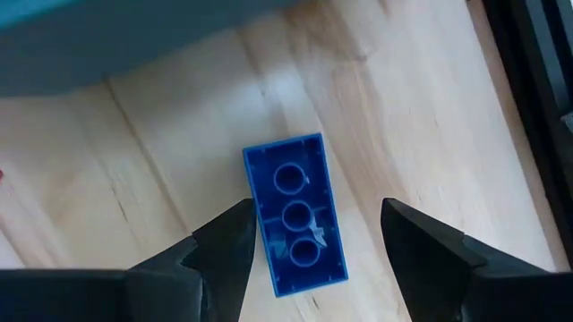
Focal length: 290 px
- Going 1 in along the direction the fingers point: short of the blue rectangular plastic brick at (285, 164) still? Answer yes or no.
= no
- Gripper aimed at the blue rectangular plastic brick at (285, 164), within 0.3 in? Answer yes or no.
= no
